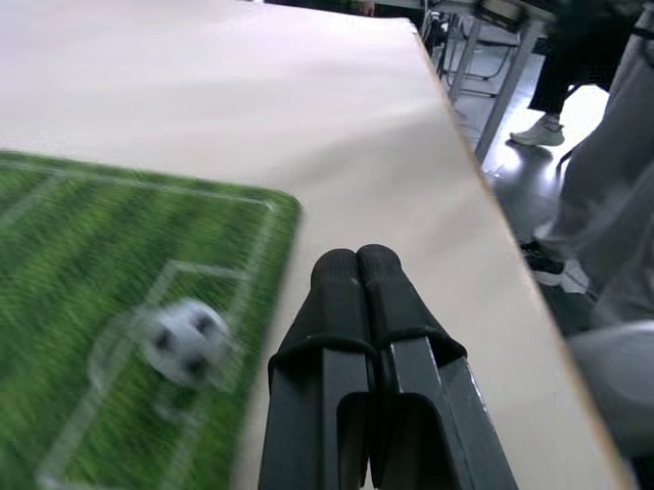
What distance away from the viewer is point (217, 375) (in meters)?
0.117

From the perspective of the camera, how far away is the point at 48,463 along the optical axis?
9.7 centimetres

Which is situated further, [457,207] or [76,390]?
[457,207]

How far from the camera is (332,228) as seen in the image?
18.2 cm

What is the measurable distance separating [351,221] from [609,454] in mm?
124

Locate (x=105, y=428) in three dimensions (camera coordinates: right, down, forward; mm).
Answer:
(-58, 48, 104)

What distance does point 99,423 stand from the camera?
105 mm

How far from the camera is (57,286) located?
0.455 ft

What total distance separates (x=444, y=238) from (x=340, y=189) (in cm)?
5.8

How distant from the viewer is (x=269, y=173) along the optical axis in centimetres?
21.3

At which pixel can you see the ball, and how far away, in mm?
(176,337), 121 mm

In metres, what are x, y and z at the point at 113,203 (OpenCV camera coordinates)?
(-0.095, -0.019, 0.178)

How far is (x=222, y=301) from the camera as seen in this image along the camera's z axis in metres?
0.140

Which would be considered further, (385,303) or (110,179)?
(110,179)

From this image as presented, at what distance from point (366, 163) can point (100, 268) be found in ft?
0.482

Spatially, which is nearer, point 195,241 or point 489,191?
point 195,241

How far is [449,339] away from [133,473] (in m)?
0.083

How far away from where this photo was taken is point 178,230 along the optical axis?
0.168 m
